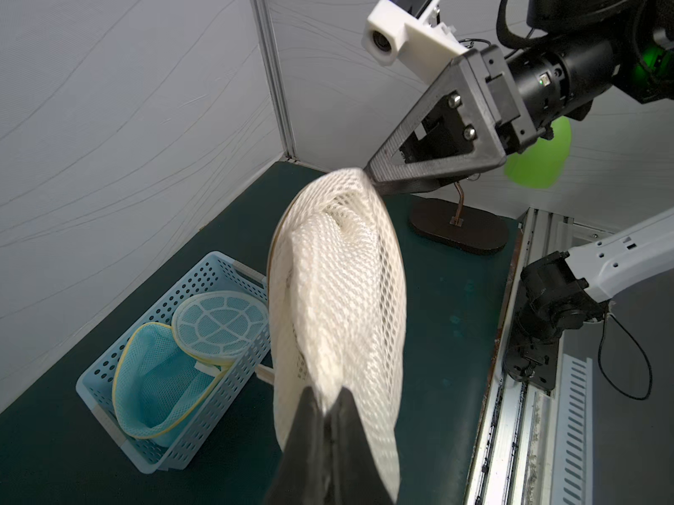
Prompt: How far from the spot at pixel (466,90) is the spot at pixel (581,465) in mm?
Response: 491

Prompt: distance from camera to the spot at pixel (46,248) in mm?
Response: 494

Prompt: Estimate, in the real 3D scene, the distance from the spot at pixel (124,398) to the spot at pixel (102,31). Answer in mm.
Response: 557

